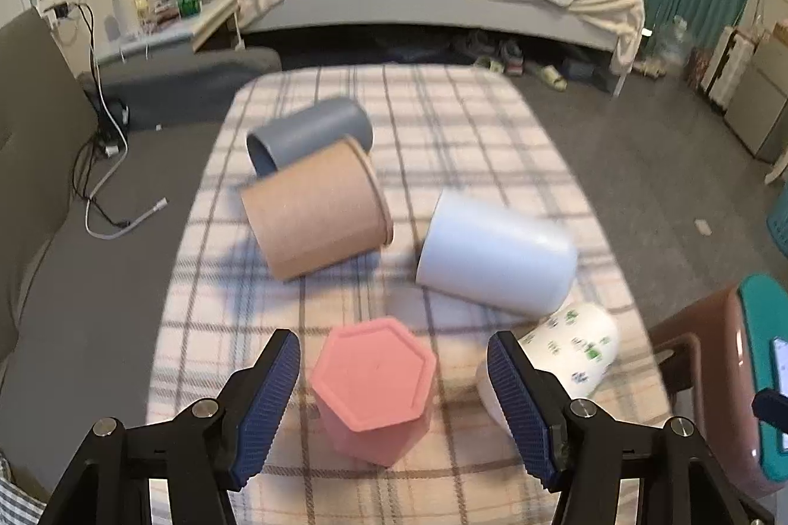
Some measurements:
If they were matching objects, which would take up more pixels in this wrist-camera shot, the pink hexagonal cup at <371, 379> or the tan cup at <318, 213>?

The pink hexagonal cup.

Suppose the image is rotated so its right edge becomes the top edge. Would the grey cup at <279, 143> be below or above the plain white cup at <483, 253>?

Below.

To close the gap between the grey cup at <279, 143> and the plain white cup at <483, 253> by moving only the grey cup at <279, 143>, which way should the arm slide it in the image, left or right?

Right.

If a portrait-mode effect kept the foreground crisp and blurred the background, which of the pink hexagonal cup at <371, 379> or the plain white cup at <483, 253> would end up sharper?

The pink hexagonal cup.

